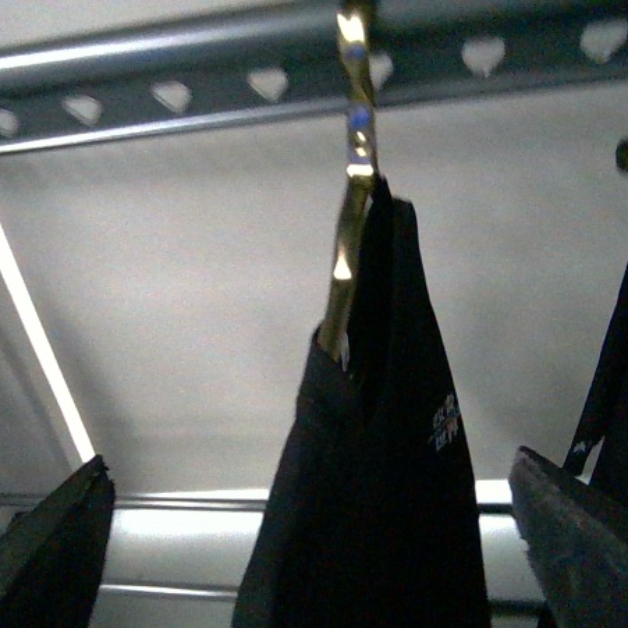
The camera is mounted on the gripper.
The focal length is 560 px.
[INFO] the rail along-axis offset from the fingertips: 0.25 m
[INFO] side shift to align with the rail: 0.06 m left
[INFO] Gripper-view vertical move to the rail: Up
